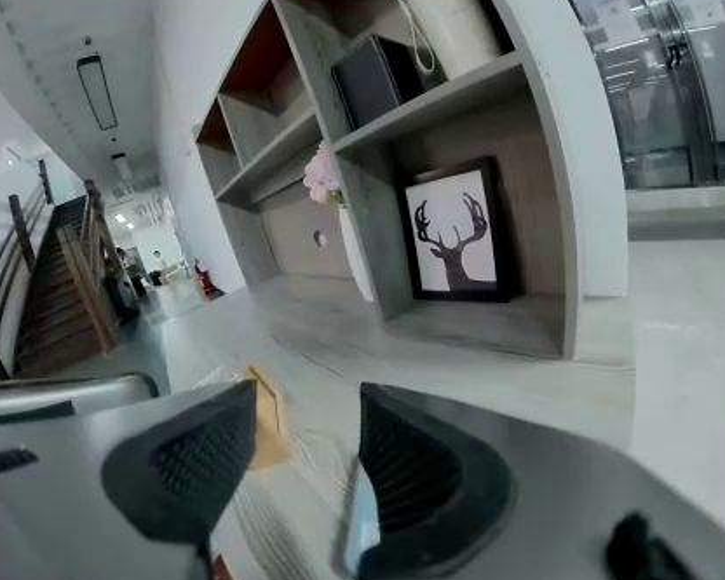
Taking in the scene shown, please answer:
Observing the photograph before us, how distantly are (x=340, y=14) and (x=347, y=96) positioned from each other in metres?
0.193

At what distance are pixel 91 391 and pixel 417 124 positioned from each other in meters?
0.388

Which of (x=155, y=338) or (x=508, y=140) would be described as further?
(x=155, y=338)

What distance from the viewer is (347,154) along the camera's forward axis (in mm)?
340

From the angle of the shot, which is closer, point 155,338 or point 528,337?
point 528,337

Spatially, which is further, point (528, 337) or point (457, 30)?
point (528, 337)

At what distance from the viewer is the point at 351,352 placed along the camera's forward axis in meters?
0.369

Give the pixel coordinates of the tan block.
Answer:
(265, 418)

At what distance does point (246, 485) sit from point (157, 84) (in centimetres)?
284.3

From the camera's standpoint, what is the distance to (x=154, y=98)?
1.683 metres

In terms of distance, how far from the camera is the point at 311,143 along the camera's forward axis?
18.96 inches

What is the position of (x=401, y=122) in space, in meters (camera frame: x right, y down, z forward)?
(0.051, -0.189, 0.268)

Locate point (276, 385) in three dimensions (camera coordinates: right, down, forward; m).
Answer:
(-0.110, 0.130, 0.330)

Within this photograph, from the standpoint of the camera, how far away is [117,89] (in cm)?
147.0

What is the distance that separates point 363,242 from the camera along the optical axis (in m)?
0.376

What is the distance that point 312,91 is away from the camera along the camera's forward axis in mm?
293

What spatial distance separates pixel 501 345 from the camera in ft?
0.981

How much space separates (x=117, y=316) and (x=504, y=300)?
12.834ft
